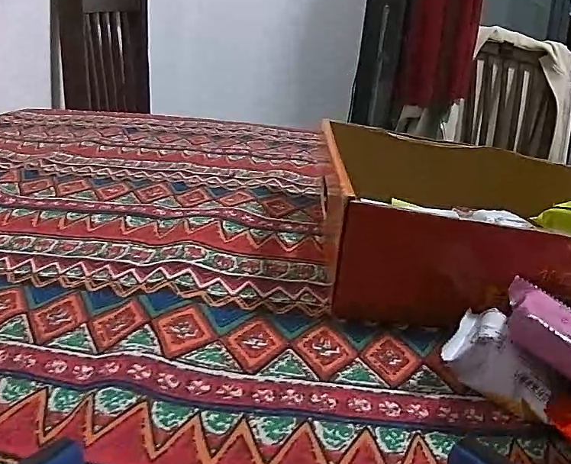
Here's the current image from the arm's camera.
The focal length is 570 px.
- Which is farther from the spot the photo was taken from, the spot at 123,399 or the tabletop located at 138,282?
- The tabletop located at 138,282
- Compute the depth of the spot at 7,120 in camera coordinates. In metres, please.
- 0.710 m
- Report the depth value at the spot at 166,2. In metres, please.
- 1.510 m
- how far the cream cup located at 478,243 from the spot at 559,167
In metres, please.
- Not in frame
